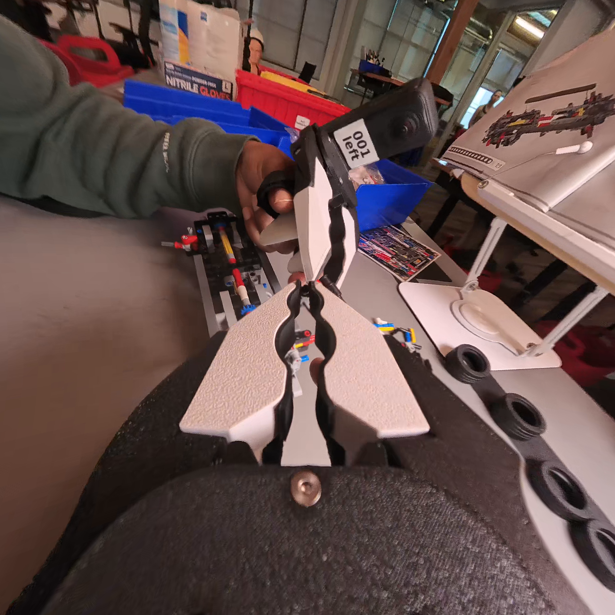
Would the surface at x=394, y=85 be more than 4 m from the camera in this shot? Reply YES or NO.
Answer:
NO
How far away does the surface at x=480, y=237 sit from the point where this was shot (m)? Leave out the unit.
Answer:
2.0
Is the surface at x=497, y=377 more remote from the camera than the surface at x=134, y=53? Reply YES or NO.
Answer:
NO
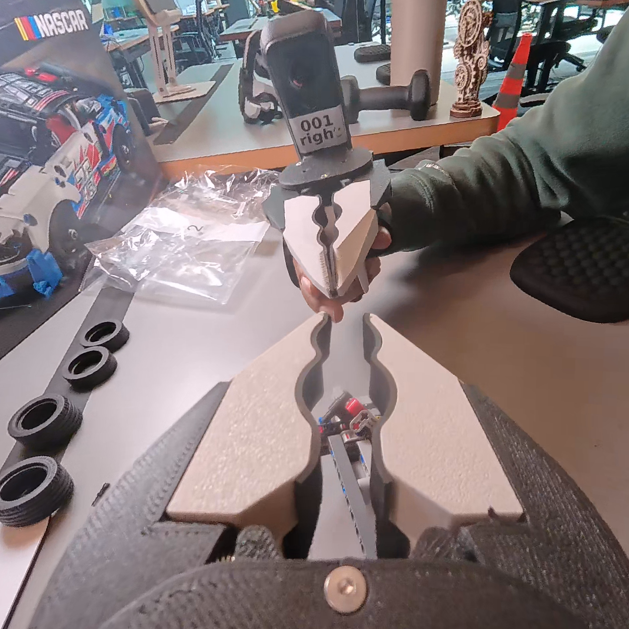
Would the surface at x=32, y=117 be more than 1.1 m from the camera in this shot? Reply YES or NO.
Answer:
NO
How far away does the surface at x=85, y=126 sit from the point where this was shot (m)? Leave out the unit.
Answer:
0.5
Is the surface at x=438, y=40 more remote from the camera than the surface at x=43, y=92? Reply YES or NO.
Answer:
YES
